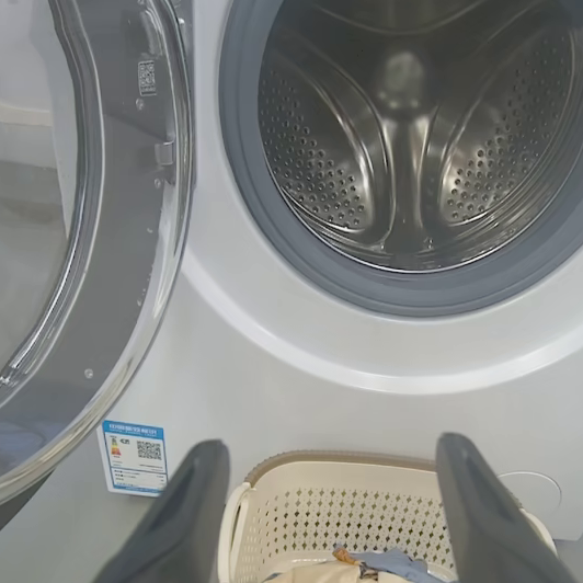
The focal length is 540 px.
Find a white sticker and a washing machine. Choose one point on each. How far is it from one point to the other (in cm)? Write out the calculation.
White sticker: at (135, 446), depth ≈ 56.4 cm
Washing machine: at (276, 213), depth ≈ 46.1 cm
Gap in the image plane ≈ 27.0 cm
Depth gap = 56.4 - 46.1 = 10.3 cm
Straight-line distance = √(gap in the image plane² + depth gap²) = √(27.0² + 10.3²) = 28.9 cm
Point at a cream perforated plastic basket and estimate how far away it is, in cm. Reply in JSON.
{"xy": [316, 503], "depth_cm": 58.1}
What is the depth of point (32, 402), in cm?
27.1
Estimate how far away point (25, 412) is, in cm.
26.5
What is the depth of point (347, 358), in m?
0.527
